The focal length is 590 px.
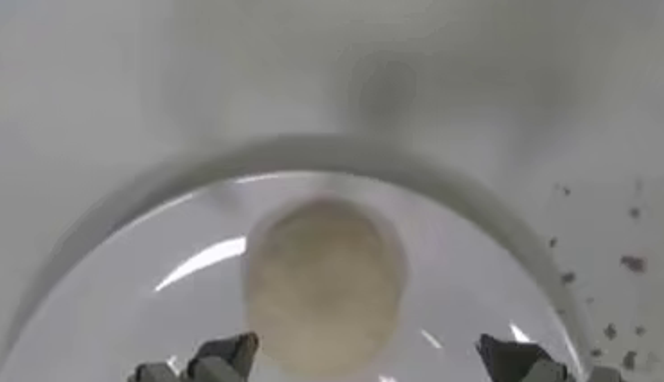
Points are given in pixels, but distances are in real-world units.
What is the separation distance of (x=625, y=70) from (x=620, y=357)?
0.169 meters

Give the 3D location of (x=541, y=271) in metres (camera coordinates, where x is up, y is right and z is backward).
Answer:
(-0.046, 0.119, -0.331)

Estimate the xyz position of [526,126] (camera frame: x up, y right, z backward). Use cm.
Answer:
(3.7, 11.2, -34.0)

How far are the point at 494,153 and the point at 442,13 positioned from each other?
0.282 feet

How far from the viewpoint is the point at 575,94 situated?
0.347m

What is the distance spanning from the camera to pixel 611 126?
0.346 m

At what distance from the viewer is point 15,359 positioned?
283mm

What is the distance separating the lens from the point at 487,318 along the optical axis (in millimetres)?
312

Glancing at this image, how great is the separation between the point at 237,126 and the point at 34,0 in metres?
0.127

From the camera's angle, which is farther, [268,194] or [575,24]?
[575,24]

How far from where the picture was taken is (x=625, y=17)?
1.170 ft

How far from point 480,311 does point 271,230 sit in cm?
11.9

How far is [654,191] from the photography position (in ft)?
1.125

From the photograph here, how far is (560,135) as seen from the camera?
34.2cm

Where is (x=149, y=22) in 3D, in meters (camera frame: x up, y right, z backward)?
(0.091, -0.098, -0.324)

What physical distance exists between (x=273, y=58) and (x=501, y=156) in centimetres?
13.9

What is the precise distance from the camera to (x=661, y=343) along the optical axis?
33.5 cm

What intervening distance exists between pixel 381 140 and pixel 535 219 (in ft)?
0.324

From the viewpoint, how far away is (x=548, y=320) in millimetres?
309
